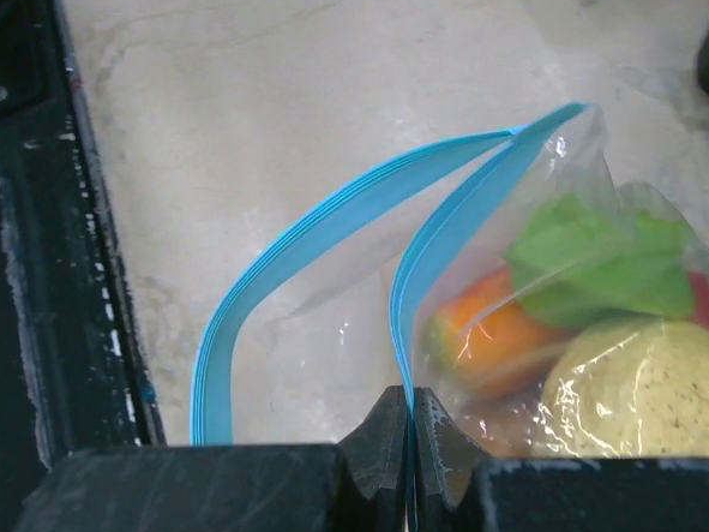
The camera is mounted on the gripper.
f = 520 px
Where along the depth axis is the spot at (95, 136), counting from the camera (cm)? 42.3 centimeters
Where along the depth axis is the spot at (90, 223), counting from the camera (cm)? 40.3 centimeters
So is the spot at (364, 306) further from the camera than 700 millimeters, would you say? no
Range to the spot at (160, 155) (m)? 0.403 meters
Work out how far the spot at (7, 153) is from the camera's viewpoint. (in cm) 43.3 centimeters
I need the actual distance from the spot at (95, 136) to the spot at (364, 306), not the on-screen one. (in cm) 25.4 centimeters
